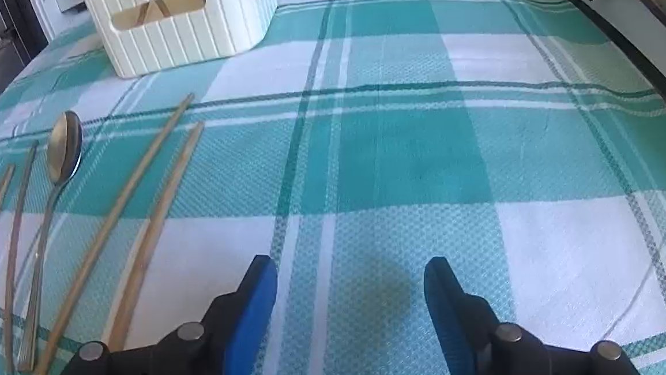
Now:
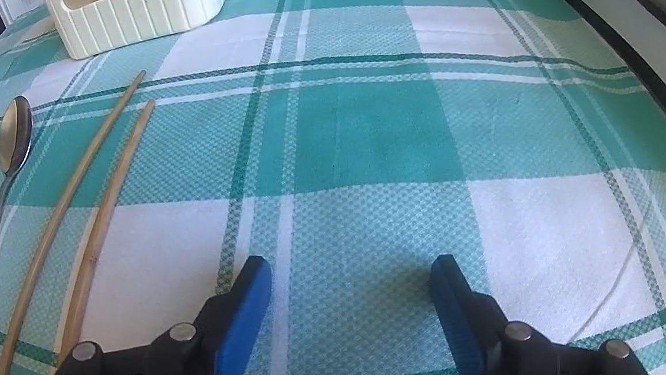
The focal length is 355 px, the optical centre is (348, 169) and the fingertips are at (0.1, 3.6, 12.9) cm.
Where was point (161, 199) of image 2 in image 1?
[211, 214]
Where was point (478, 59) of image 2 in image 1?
[510, 86]
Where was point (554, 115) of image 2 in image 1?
[581, 139]
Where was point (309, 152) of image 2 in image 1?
[351, 175]
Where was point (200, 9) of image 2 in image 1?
[245, 35]
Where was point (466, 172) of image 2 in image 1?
[495, 195]
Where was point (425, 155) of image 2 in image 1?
[458, 178]
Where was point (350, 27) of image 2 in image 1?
[390, 55]
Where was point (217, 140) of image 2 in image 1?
[264, 161]
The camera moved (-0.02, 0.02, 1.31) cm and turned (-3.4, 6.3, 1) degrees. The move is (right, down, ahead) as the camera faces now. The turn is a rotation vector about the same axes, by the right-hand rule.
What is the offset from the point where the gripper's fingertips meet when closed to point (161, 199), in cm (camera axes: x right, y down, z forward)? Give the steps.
Same point in image 1: (211, 214)
Lens distortion: too large to triangulate
Depth ~ 14.6 cm
Right of the camera ~ -8.6 cm
Down from the camera ~ 1.4 cm
From the fingertips = (right, down, depth) - fingertips = (-8.6, 1.4, 14.6) - (0.1, 3.6, 12.9) = (-8.7, -2.2, 1.7) cm
Between the fingers? no
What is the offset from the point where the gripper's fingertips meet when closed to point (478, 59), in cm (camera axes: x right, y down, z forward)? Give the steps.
Same point in image 1: (510, 86)
Lens distortion: too large to triangulate
Depth ~ 20.6 cm
Right of the camera ~ 8.2 cm
Down from the camera ~ -7.0 cm
From the fingertips = (right, down, depth) - fingertips = (8.2, -7.0, 20.6) - (0.1, 3.6, 12.9) = (8.1, -10.6, 7.7) cm
Between the fingers? no
